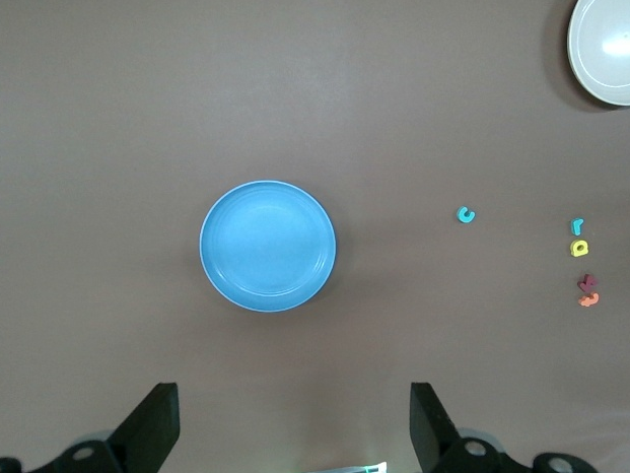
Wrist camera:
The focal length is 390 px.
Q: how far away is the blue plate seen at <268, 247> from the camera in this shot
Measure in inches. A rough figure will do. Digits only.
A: 24
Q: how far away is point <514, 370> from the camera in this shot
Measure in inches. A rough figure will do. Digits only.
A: 26
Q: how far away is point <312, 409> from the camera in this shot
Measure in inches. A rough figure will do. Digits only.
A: 26
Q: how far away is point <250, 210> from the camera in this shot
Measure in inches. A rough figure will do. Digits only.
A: 23
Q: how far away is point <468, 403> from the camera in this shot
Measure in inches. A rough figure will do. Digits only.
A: 27
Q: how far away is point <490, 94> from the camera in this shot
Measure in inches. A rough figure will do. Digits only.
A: 22
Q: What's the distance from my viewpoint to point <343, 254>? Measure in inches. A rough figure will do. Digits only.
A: 24
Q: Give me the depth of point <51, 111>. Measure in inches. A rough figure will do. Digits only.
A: 22
